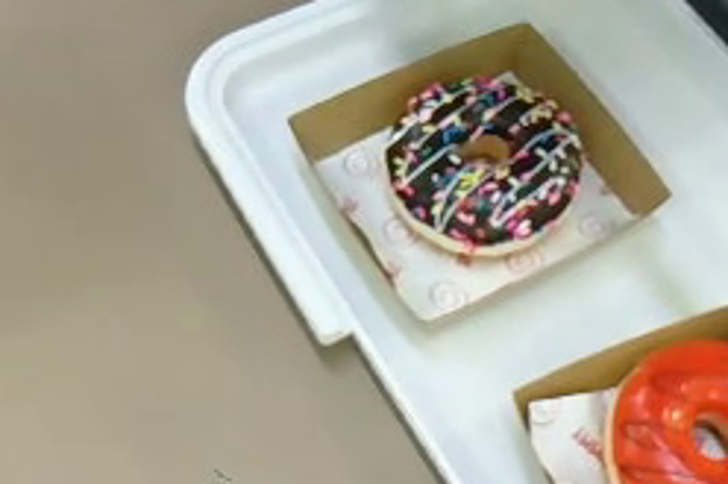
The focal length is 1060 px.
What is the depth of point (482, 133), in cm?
50.4
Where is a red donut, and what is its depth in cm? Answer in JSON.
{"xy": [726, 482], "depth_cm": 42.9}
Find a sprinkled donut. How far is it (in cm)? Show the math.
Position in the image: (485, 159)
Edge pixels: (386, 164), (582, 164)
Size in pixels = 582 - 386 = 196 px
Real size ~ 9.3 cm
Depth = focal length * real size / size in pixels = 1060 * 9.3 / 196 = 50.3 cm
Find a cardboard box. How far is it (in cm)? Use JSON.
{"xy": [362, 110], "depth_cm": 52.0}
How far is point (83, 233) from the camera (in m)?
0.494
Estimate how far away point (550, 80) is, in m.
0.541
